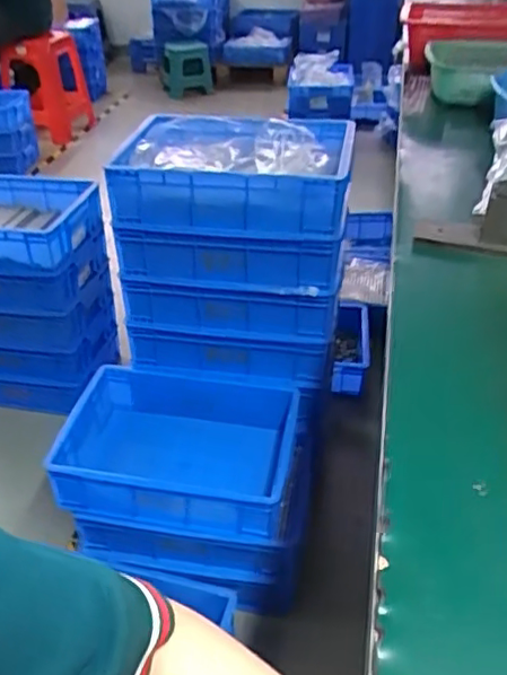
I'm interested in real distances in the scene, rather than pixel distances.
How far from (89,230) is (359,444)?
80.3 cm

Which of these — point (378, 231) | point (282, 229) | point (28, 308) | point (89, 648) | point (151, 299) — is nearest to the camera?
point (89, 648)

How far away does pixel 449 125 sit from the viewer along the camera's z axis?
1.242 meters

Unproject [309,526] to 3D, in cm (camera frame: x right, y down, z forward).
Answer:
(12.8, 43.0, 149.6)

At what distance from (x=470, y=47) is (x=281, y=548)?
971 mm

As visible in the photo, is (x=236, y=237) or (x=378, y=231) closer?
(x=236, y=237)

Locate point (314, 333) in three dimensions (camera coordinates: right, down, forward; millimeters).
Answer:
(110, -6, 1219)

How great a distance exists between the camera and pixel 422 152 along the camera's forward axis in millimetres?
1106

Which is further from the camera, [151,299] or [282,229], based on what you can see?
[151,299]

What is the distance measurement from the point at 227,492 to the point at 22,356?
77.9 cm

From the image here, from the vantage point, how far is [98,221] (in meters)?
1.623

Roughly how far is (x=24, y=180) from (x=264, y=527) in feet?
3.514

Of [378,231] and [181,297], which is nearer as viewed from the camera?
[181,297]

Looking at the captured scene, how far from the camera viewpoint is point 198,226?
1.139 m

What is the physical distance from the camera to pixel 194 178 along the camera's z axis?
3.624 feet

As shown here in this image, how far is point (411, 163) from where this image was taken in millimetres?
1073

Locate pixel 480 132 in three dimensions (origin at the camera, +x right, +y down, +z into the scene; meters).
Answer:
(0.407, -0.367, 1.254)

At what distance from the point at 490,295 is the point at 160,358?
720 mm

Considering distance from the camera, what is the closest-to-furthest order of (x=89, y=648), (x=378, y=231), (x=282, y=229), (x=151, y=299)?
(x=89, y=648) < (x=282, y=229) < (x=151, y=299) < (x=378, y=231)

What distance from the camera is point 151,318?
1.261m

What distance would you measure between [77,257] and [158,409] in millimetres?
428

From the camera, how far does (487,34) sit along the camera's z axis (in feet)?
4.393

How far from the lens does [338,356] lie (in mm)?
1858
